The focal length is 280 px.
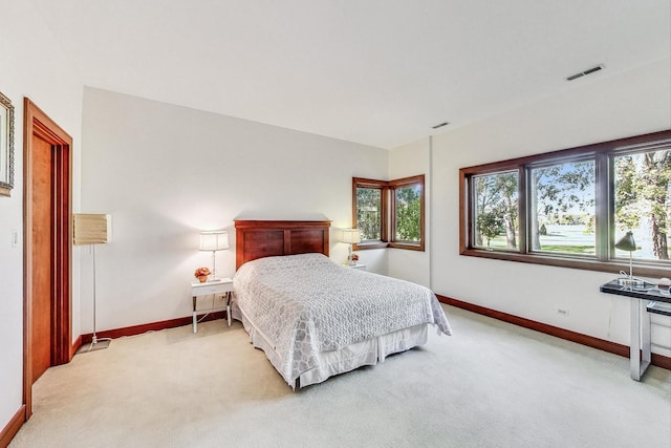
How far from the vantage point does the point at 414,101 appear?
3400 mm

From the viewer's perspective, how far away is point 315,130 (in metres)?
4.47

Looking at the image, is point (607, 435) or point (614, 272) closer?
point (607, 435)

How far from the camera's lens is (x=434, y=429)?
1.78 m

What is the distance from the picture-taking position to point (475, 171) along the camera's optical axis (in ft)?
13.3

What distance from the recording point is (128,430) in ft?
5.81

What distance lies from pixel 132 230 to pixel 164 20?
226 centimetres

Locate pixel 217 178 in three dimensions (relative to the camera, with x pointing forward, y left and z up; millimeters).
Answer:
(3771, 1597, 610)

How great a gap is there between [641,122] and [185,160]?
4.93 metres

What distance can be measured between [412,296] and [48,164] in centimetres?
358

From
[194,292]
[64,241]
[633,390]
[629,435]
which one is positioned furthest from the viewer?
[194,292]

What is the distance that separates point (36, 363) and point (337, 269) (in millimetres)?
2980

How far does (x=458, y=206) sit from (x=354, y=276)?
212cm

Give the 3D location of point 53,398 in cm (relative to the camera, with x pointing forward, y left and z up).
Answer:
(208, 210, -130)

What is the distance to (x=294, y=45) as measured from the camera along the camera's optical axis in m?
2.33

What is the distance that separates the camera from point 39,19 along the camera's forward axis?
200 cm

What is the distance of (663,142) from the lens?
257 cm

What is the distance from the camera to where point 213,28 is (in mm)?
2146

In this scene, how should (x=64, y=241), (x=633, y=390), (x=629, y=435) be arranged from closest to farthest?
(x=629, y=435), (x=633, y=390), (x=64, y=241)

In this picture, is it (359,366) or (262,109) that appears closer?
(359,366)

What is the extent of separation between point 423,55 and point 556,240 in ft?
8.90

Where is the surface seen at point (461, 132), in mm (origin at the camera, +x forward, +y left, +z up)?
(4254, -1930, 1393)

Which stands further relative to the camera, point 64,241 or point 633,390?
point 64,241
